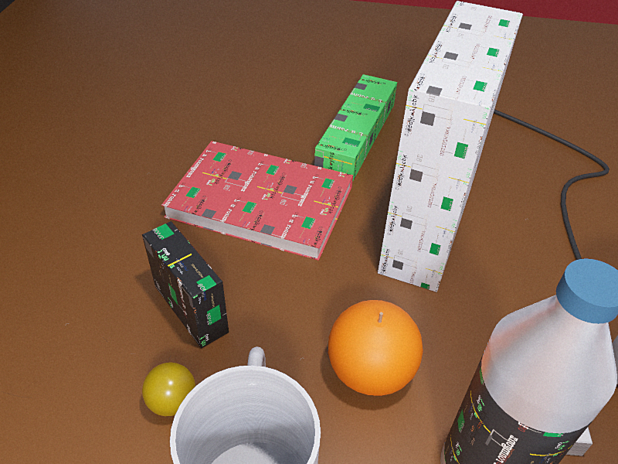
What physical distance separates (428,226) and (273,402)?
20.4 cm

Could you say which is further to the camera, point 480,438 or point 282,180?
point 282,180

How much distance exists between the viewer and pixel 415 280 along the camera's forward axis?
55.0cm

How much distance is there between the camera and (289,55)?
85.5 cm

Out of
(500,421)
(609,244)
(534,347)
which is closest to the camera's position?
(534,347)

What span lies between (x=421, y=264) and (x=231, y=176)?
230 millimetres

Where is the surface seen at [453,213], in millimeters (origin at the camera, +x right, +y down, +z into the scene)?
(119, -15, 479)

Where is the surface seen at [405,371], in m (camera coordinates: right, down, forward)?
(0.073, 0.104, 0.436)

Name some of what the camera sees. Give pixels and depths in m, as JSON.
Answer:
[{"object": "box", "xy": [444, 140], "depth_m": 0.436}]

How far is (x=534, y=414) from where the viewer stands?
0.31 m

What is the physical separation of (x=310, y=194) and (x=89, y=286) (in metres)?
0.24

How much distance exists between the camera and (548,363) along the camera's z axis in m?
0.30

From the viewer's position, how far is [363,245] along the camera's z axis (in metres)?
0.59

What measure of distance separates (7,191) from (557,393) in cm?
58.0

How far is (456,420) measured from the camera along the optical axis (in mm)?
400

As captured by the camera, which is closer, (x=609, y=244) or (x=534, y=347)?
(x=534, y=347)

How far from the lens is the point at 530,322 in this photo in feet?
1.01

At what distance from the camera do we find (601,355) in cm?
29.3
